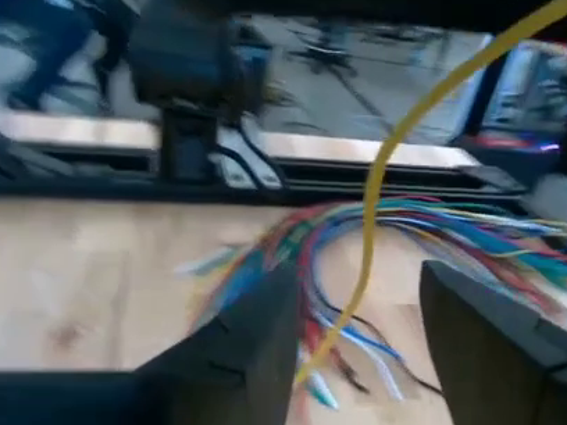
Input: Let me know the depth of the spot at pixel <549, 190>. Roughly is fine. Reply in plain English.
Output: The z-distance from the camera to the spot at pixel <549, 190> is 260cm.
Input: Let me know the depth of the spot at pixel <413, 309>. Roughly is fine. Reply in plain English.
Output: The z-distance from the camera to the spot at pixel <413, 309> is 34cm.
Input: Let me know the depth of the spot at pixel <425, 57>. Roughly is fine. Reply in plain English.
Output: The z-distance from the camera to the spot at pixel <425, 57> is 470cm.
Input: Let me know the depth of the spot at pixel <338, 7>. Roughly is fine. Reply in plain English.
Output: The z-distance from the camera to the spot at pixel <338, 7> is 7cm.
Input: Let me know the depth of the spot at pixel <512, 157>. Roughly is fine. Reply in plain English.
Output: The z-distance from the camera to the spot at pixel <512, 157> is 195cm.
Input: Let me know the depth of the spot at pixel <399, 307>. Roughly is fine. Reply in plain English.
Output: The z-distance from the camera to the spot at pixel <399, 307> is 34cm.
